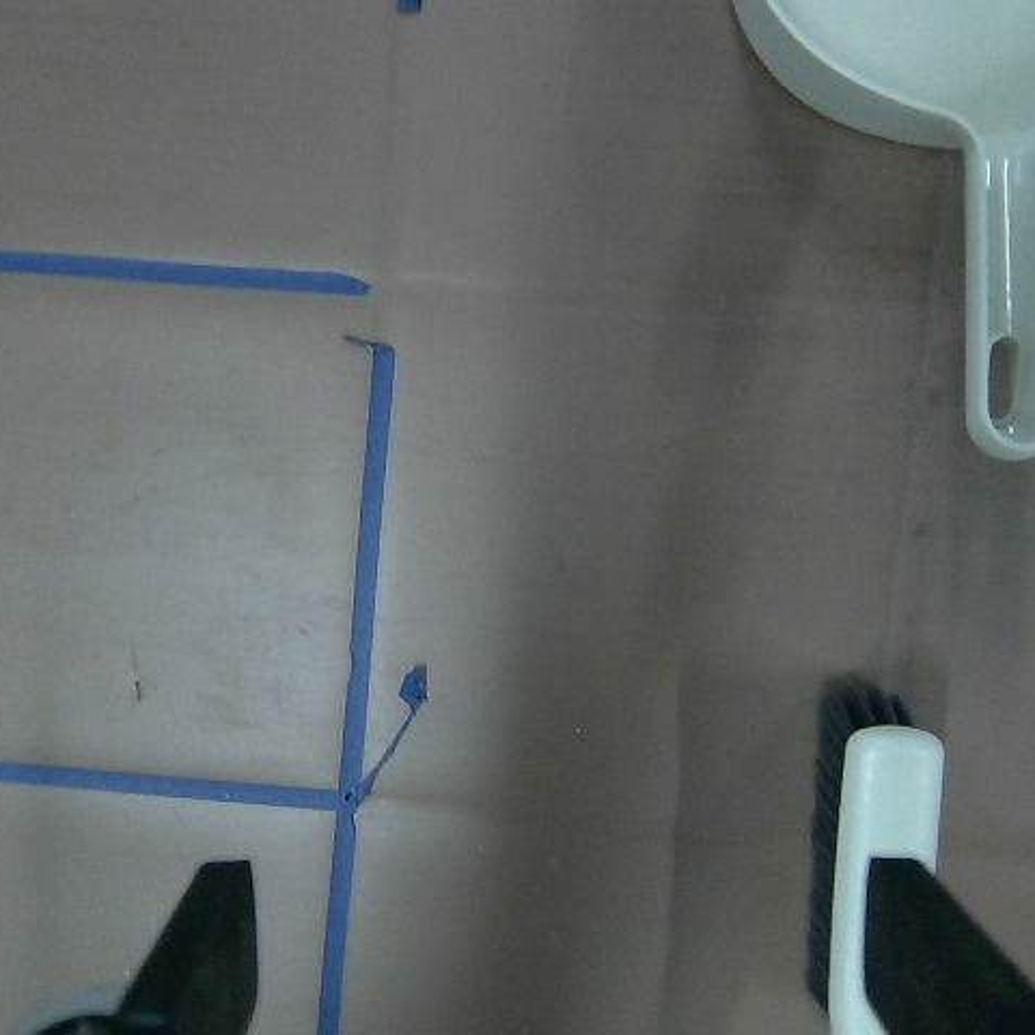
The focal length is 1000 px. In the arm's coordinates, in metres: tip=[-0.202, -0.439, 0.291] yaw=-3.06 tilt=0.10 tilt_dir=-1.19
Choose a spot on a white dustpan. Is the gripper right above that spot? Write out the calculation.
White dustpan: at (995, 80)
Spot straight below the gripper: (543, 637)
Offset right in the image ≈ 0.199 m
Offset up in the image ≈ 0.241 m
Image right, in the arm's axes = (cos(yaw), sin(yaw)) = (cos(-3.06), sin(-3.06)) = (-0.997, -0.082)
Image up, in the arm's axes = (-sin(yaw), cos(yaw)) = (0.082, -0.997)
Move = offset right · image right + offset up · image up = 0.199 · (-0.997, -0.082) + 0.241 · (0.082, -0.997) = (-0.179, -0.257) m
Target = tip + move = (-0.202, -0.439) + (-0.179, -0.257) = (-0.381, -0.696) m
Length of the move = √((-0.179)² + (-0.257)²) = 0.313 m
Lined up (within 0.02 m)? 0.313 ≥ 0.02, so no
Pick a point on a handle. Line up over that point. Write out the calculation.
Handle: at (1014, 343)
Spot straight below the gripper: (543, 637)
Offset right in the image ≈ 0.173 m
Offset up in the image ≈ 0.116 m
Image right, in the arm's axes = (cos(yaw), sin(yaw)) = (cos(-3.06), sin(-3.06)) = (-0.997, -0.082)
Image up, in the arm's axes = (-sin(yaw), cos(yaw)) = (0.082, -0.997)
Move = offset right · image right + offset up · image up = 0.173 · (-0.997, -0.082) + 0.116 · (0.082, -0.997) = (-0.163, -0.130) m
Target = tip + move = (-0.202, -0.439) + (-0.163, -0.130) = (-0.365, -0.569) m
Length of the move = √((-0.163)² + (-0.130)²) = 0.208 m
Lined up before the move (within 0.02 m)? 0.208 ≥ 0.02, so no
